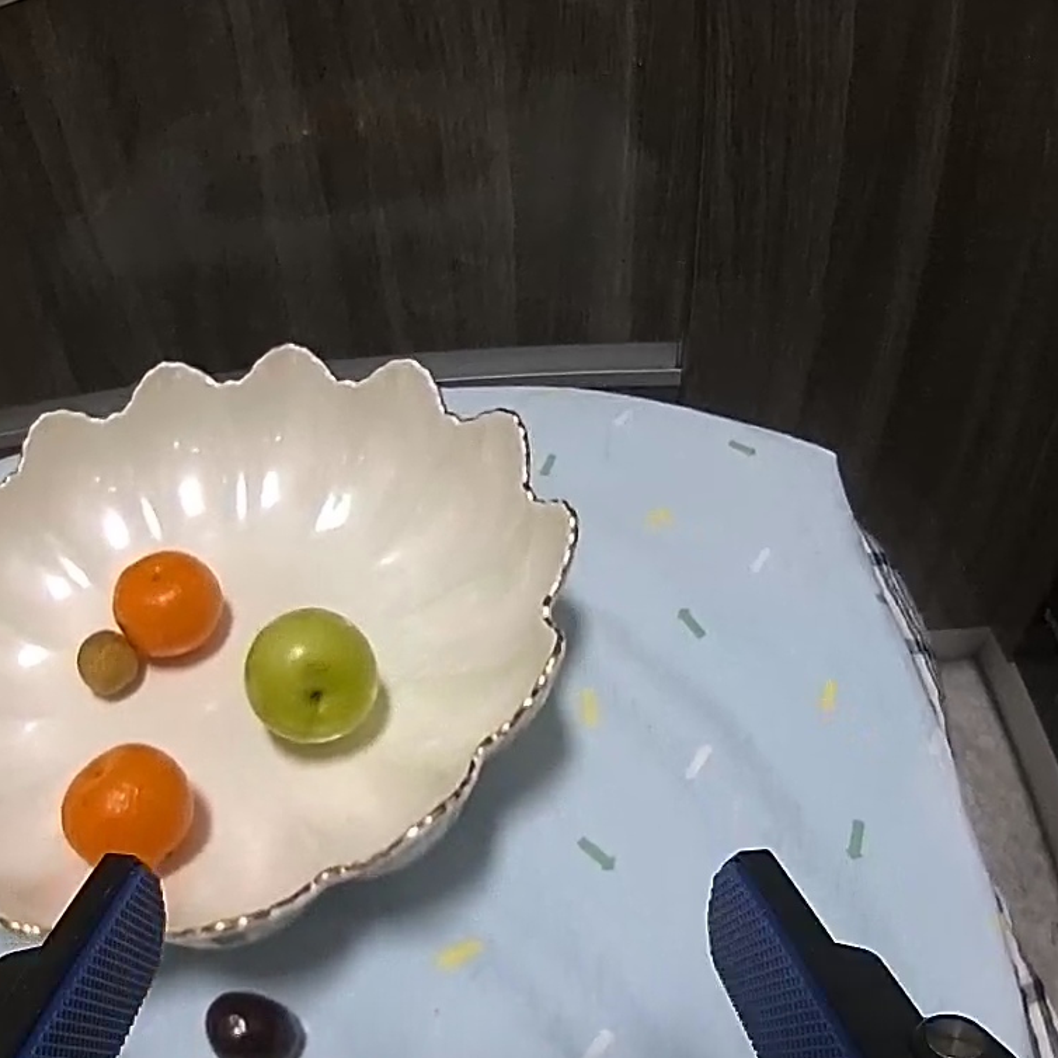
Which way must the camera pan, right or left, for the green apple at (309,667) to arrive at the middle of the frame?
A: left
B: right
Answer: A
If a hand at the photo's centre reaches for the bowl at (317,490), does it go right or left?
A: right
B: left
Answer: B
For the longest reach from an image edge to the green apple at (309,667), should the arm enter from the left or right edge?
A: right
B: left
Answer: A
